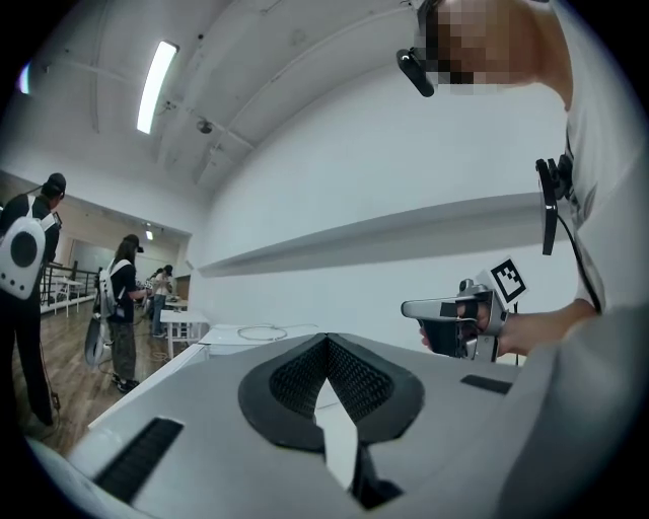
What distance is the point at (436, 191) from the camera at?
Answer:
It's roughly 487 mm from the lens.
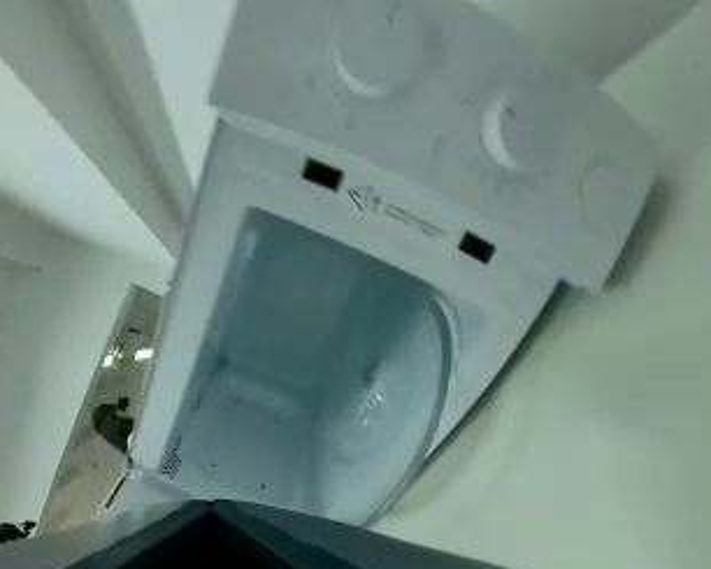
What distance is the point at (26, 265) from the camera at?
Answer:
It's roughly 2282 mm from the lens.
